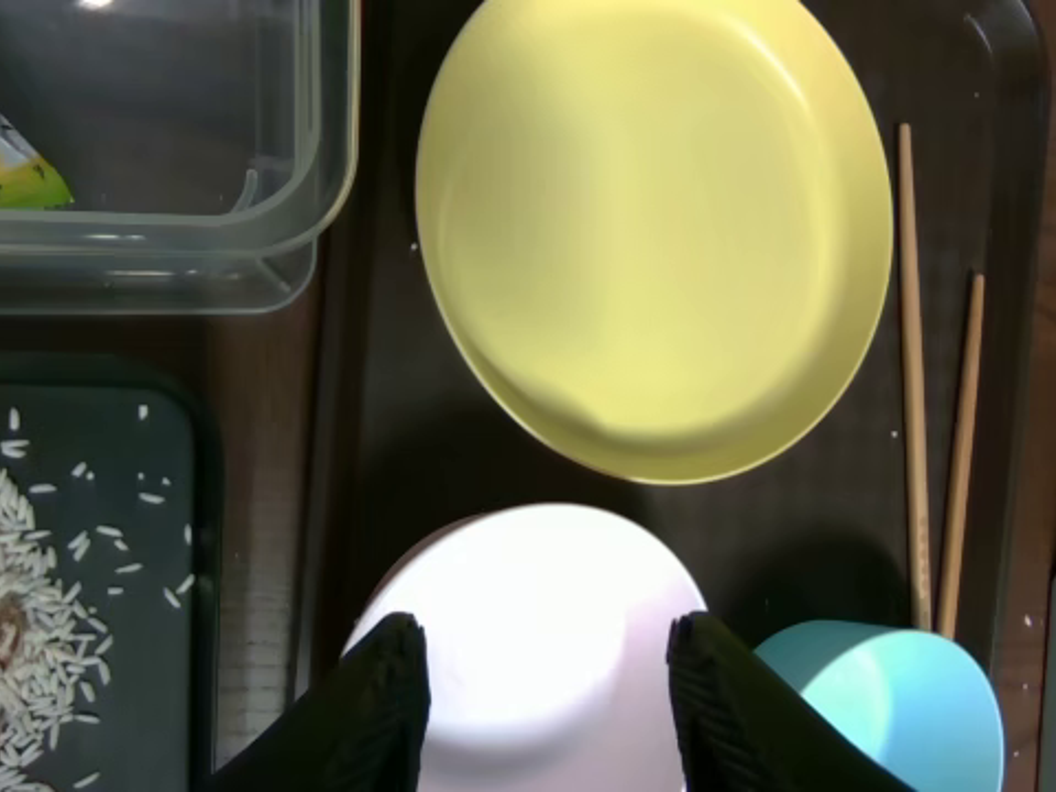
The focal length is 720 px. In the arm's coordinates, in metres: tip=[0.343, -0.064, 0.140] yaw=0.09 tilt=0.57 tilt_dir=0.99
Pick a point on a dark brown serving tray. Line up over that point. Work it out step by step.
Dark brown serving tray: pixel (788, 535)
Where the gripper would land: (371, 492)
Offset right in the picture ≈ 0.165 m
Offset up in the picture ≈ -0.026 m
Picture right, in the arm's axes = (cos(yaw), sin(yaw)) = (cos(0.09), sin(0.09)) = (0.996, 0.090)
Picture up, in the arm's axes = (-sin(yaw), cos(yaw)) = (-0.090, 0.996)
Move = offset right · picture right + offset up · picture up = 0.165 · (0.996, 0.090) + (-0.026) · (-0.090, 0.996) = (0.167, -0.011) m
New position = tip + move = (0.343, -0.064) + (0.167, -0.011) = (0.510, -0.075) m
Distance to move = √(0.167² + (-0.011)²) = 0.167 m
Lined up already (within 0.02 m)? 0.167 ≥ 0.02, so no
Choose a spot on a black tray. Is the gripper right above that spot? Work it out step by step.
Black tray: pixel (75, 394)
Where the gripper would land: (371, 492)
Offset right in the picture ≈ -0.082 m
Offset up in the picture ≈ 0.030 m
Picture right, in the arm's axes = (cos(yaw), sin(yaw)) = (cos(0.09), sin(0.09)) = (0.996, 0.090)
Picture up, in the arm's axes = (-sin(yaw), cos(yaw)) = (-0.090, 0.996)
Move = offset right · picture right + offset up · picture up = -0.082 · (0.996, 0.090) + 0.030 · (-0.090, 0.996) = (-0.084, 0.022) m
New position = tip + move = (0.343, -0.064) + (-0.084, 0.022) = (0.259, -0.042) m
Distance to move = √((-0.084)² + 0.022²) = 0.087 m
Lined up (within 0.02 m)? 0.087 ≥ 0.02, so no
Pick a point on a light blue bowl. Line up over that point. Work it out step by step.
Light blue bowl: pixel (892, 683)
Where the gripper would land: (371, 492)
Offset right in the picture ≈ 0.210 m
Offset up in the picture ≈ -0.088 m
Picture right, in the arm's axes = (cos(yaw), sin(yaw)) = (cos(0.09), sin(0.09)) = (0.996, 0.090)
Picture up, in the arm's axes = (-sin(yaw), cos(yaw)) = (-0.090, 0.996)
Move = offset right · picture right + offset up · picture up = 0.210 · (0.996, 0.090) + (-0.088) · (-0.090, 0.996) = (0.217, -0.069) m
New position = tip + move = (0.343, -0.064) + (0.217, -0.069) = (0.560, -0.133) m
Distance to move = √(0.217² + (-0.069)²) = 0.228 m
Lined up already (within 0.02 m)? 0.228 ≥ 0.02, so no
